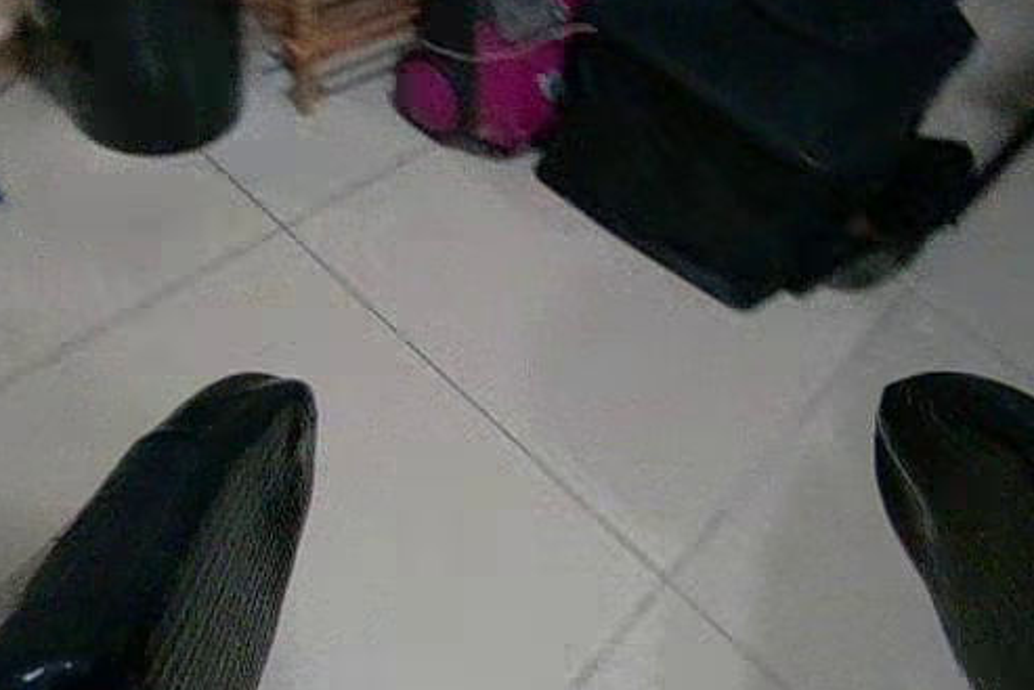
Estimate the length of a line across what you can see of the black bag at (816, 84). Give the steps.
Actual size ≈ 55.2 cm
Endpoints: (571, 200), (962, 16)
Size in the image = √((962 - 571)² + (200 - 16)²) = 432 px
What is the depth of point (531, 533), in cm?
79.7
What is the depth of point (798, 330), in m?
1.002
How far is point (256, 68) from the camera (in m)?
1.064
